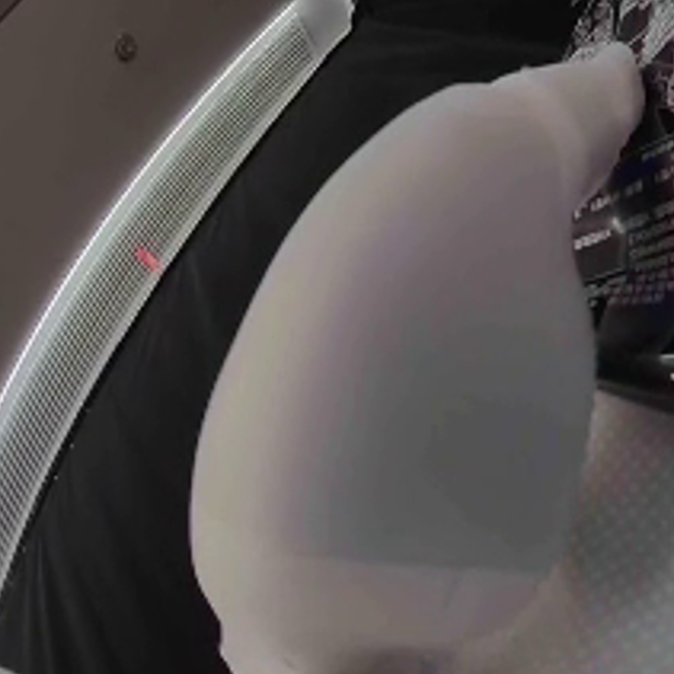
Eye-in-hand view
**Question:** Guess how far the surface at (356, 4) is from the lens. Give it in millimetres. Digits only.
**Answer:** 1477

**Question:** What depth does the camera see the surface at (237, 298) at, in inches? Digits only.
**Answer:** 44.7

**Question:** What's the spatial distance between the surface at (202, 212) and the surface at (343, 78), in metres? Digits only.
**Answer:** 0.588

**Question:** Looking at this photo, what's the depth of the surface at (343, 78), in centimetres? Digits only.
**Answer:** 139.1

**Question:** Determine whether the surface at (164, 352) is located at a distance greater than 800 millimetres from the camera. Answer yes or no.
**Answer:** yes

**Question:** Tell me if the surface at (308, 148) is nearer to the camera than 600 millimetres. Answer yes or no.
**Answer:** no

